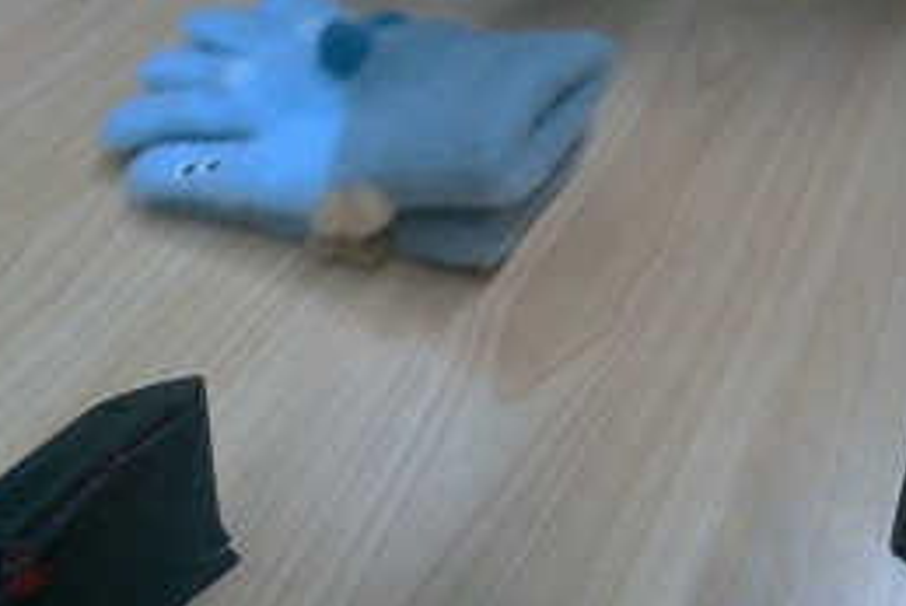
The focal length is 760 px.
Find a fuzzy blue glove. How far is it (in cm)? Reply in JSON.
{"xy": [348, 134], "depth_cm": 17.7}
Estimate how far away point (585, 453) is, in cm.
14.7
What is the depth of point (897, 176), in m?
0.195
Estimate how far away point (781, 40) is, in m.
0.237
